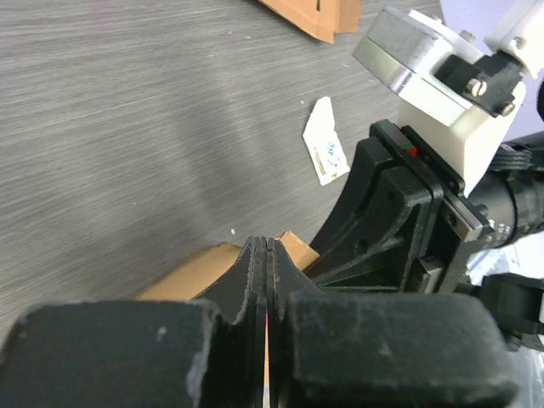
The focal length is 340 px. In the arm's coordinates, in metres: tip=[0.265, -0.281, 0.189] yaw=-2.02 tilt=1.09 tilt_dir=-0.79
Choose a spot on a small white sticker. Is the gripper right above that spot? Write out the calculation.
Small white sticker: at (320, 135)
Spot straight below the gripper: (161, 245)
Gap right in the picture ≈ 0.179 m
Gap up in the picture ≈ 0.129 m
Picture right, in the arm's axes = (cos(yaw), sin(yaw)) = (cos(-2.02), sin(-2.02)) = (-0.434, -0.901)
Picture up, in the arm's axes = (-sin(yaw), cos(yaw)) = (0.901, -0.434)
Move = gap right × picture right + gap up × picture up = 0.179 × (-0.434, -0.901) + 0.129 × (0.901, -0.434) = (0.039, -0.217) m
New position = tip + move = (0.265, -0.281) + (0.039, -0.217) = (0.304, -0.498) m
Distance to move = √(0.039² + (-0.217)²) = 0.220 m
Lined up (within 0.02 m)? 0.220 ≥ 0.02, so no
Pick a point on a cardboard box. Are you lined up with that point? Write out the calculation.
Cardboard box: at (320, 17)
Spot straight below the gripper: (161, 245)
Gap right in the picture ≈ 0.172 m
Gap up in the picture ≈ 0.274 m
Picture right, in the arm's axes = (cos(yaw), sin(yaw)) = (cos(-2.02), sin(-2.02)) = (-0.434, -0.901)
Picture up, in the arm's axes = (-sin(yaw), cos(yaw)) = (0.901, -0.434)
Move = gap right × picture right + gap up × picture up = 0.172 × (-0.434, -0.901) + 0.274 × (0.901, -0.434) = (0.172, -0.274) m
New position = tip + move = (0.265, -0.281) + (0.172, -0.274) = (0.437, -0.555) m
Distance to move = √(0.172² + (-0.274)²) = 0.324 m
Lined up (within 0.02 m)? 0.324 ≥ 0.02, so no
